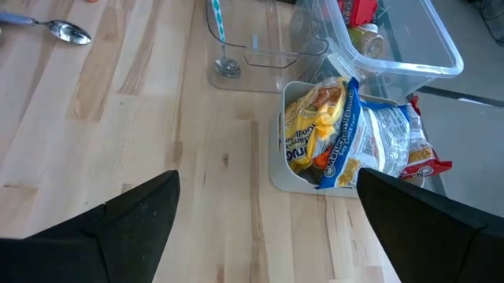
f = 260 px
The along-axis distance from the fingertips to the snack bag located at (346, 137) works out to 7.1 in.
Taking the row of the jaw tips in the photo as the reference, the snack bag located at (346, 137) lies above it.
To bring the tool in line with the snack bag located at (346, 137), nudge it right.
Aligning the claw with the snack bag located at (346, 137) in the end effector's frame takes 3.9 in right and 1.7 in down.
